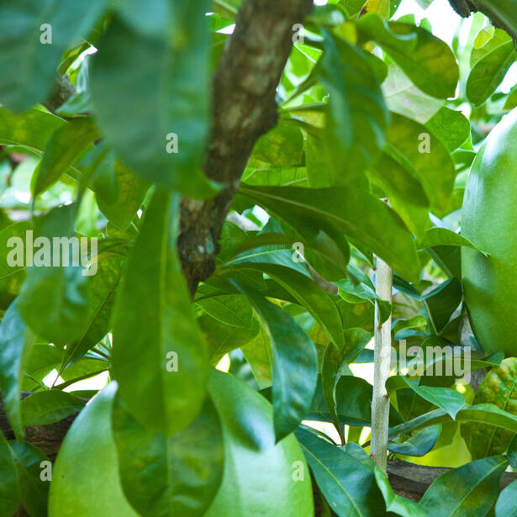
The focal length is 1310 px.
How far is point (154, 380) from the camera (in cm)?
69.6
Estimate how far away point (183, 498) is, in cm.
72.4
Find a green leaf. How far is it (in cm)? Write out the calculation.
Location: (158, 327)
Edges: (153, 193), (162, 429)
Size in the image = √((162 - 153)² + (429 - 193)²) = 236 px
True size ≈ 12.7 cm
Depth = focal length × true size / size in the image = 1310 × 12.7 / 236 = 70.5 cm
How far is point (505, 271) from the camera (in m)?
0.918
